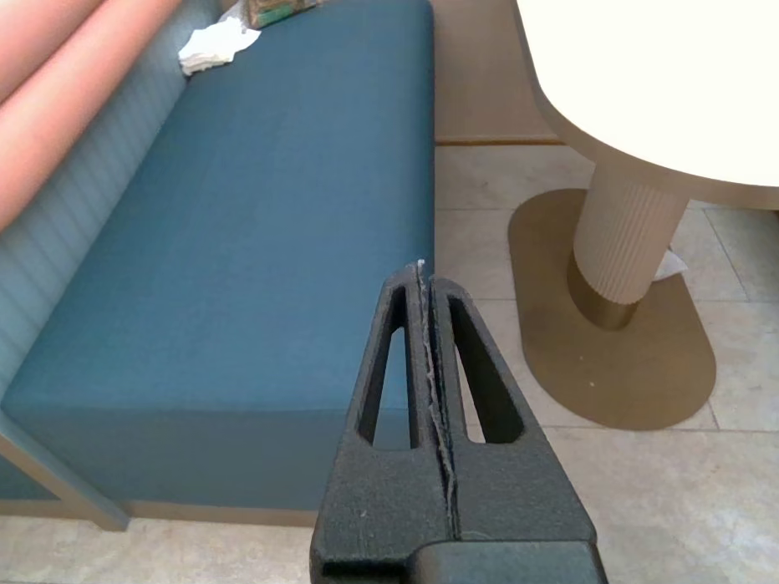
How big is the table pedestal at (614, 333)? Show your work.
Actual size: about 46.4 cm
Endpoints: (590, 187), (631, 428)
Apparent size = sqrt((631 - 590)^2 + (428 - 187)^2) = 244 px
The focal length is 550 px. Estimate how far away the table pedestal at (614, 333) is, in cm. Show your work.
Depth = focal length * actual size / apparent size = 550 * 46.4 / 244 = 104.6 cm
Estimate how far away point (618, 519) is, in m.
0.907
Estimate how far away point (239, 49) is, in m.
1.159
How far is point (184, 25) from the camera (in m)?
1.081
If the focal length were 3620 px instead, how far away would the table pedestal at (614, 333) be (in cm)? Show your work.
Depth = focal length * actual size / apparent size = 3620 * 46.4 / 244 = 688.4 cm
